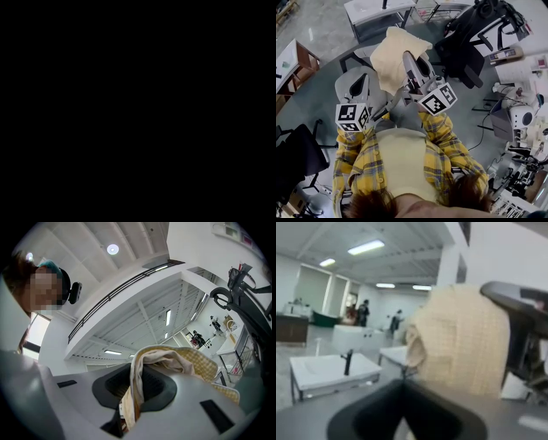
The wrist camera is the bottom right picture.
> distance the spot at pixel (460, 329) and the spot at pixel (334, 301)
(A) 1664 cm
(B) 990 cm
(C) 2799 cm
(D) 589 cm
D
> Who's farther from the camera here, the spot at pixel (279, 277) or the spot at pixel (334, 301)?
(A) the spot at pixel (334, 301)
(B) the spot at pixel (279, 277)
A
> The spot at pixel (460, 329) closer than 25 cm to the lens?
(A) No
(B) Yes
B
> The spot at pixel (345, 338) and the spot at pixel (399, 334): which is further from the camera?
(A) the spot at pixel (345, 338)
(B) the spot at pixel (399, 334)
B
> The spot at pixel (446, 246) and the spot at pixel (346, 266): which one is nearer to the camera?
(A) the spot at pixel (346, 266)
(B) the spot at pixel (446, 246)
B
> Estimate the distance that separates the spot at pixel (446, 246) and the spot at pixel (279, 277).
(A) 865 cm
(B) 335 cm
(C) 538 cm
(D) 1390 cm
C
